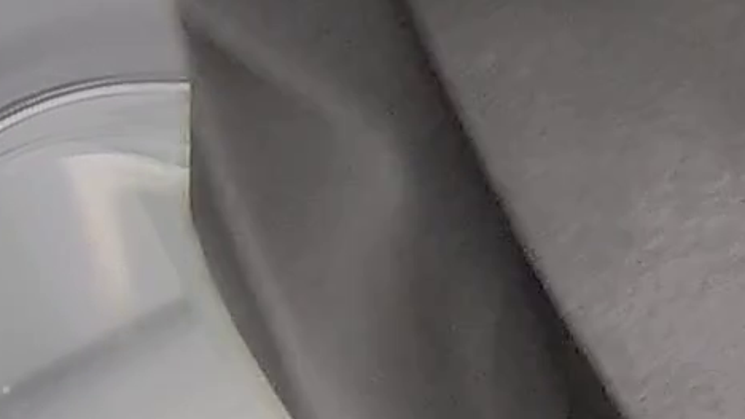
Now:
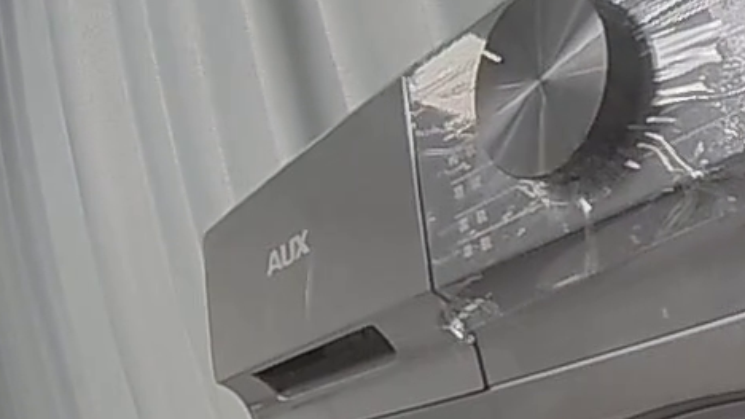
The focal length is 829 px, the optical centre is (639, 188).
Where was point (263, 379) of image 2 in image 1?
out of view
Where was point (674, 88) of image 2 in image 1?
out of view
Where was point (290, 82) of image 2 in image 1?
out of view
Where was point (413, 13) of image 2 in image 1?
out of view
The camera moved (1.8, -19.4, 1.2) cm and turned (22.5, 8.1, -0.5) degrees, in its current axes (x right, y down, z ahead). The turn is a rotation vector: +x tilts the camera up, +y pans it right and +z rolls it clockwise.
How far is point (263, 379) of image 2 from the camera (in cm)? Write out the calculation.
Match in image 1: out of view, so can't triangulate
Estimated depth ≈ 39.4 cm
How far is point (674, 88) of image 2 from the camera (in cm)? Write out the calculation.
Match in image 1: out of view, so can't triangulate
Estimated depth ≈ 22.9 cm
